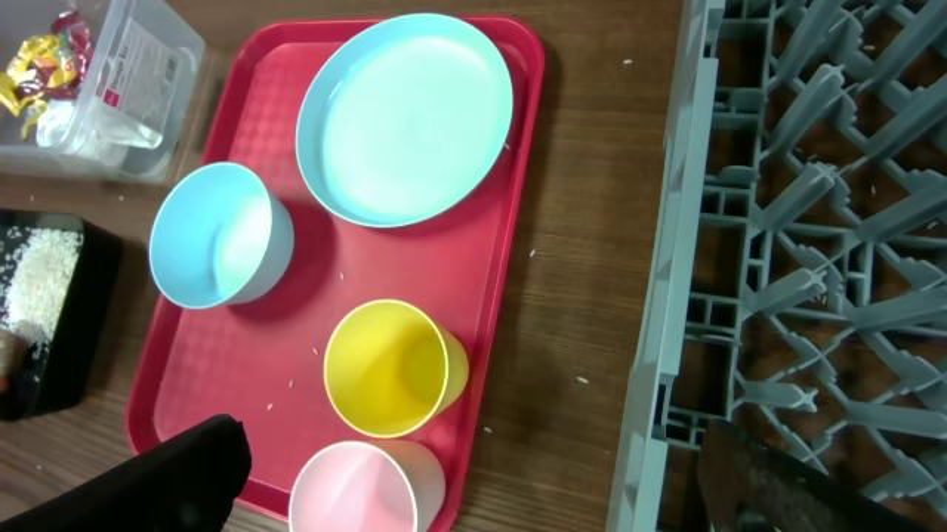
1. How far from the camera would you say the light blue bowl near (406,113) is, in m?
0.399 metres
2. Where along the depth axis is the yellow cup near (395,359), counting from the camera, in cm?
33.4 centimetres
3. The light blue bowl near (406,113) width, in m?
0.186 metres
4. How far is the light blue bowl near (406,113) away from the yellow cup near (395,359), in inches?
8.0 inches
